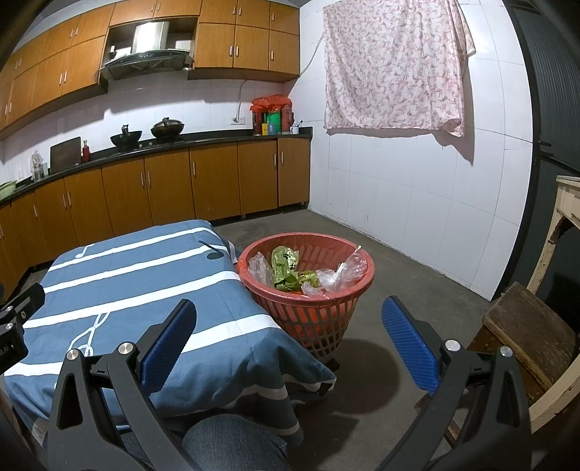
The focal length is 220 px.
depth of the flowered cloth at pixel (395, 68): 1.01 m
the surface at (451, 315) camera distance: 0.85 m
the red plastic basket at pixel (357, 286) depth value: 0.36 m
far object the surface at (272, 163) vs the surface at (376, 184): the surface at (272, 163)
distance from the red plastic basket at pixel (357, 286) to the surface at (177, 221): 1.69 m
